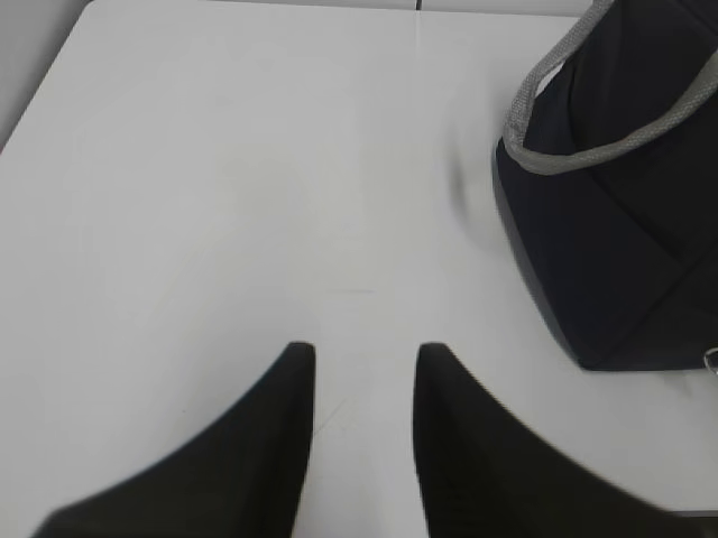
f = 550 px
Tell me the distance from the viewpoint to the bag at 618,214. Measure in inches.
13.3in.
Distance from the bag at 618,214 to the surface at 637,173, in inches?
They're about 1.1in apart.
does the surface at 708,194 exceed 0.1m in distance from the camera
yes
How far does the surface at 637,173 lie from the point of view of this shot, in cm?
Approximately 32.0cm.
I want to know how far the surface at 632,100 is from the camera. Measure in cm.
The camera is 33.0cm from the surface at 632,100.
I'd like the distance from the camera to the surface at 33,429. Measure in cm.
Depth: 35.9cm.
